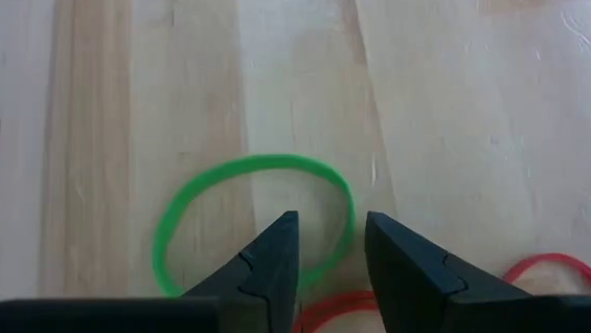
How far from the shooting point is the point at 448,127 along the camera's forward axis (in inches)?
4.35

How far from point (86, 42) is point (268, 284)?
12.6 cm

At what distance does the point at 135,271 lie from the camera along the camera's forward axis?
108 millimetres

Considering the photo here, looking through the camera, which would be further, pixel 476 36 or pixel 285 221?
pixel 476 36

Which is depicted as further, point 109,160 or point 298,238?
point 109,160

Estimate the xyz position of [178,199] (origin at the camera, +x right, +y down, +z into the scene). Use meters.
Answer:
(-0.038, 0.011, 0.113)

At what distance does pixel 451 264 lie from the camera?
70 millimetres

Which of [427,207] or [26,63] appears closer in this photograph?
[427,207]

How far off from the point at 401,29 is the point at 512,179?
6.3 centimetres

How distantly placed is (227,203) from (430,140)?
2.71 inches

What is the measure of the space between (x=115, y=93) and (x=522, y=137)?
0.14 meters

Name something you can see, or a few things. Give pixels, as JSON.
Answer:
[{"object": "green rubber band", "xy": [247, 217]}]

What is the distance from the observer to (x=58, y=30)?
0.14 metres

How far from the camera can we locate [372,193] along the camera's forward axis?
10.7 cm

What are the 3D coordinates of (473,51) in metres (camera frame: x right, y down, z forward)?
(0.062, -0.040, 0.116)

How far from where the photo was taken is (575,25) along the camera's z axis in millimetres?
115

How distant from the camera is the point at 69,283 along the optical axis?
110mm

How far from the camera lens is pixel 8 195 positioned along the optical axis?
121mm
